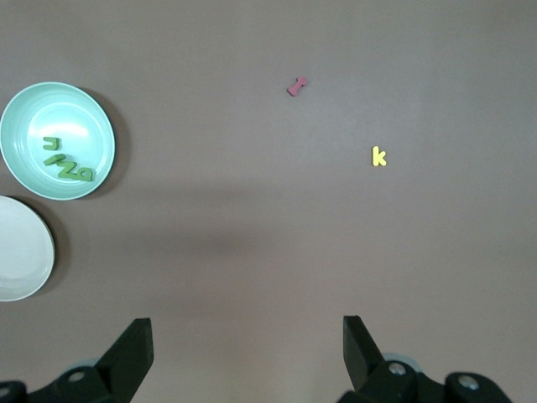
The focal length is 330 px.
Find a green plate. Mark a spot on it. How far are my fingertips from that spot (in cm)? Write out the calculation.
Where the fingertips would meet: pixel (248, 321), depth ≈ 16.4 cm
Green plate: pixel (47, 109), depth ≈ 56.0 cm
Forward = object depth − fingertip depth = 56.0 − 16.4 = 39.6 cm
Right of the fingertips ≈ -37.7 cm
Down from the fingertips ≈ -22.2 cm
Straight-line distance = √(forward² + right² + down²) = √(39.6² + (-37.7)² + (-22.2)²) = 59.0 cm
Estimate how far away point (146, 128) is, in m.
0.568
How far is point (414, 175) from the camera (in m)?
0.571
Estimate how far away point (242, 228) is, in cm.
59.3
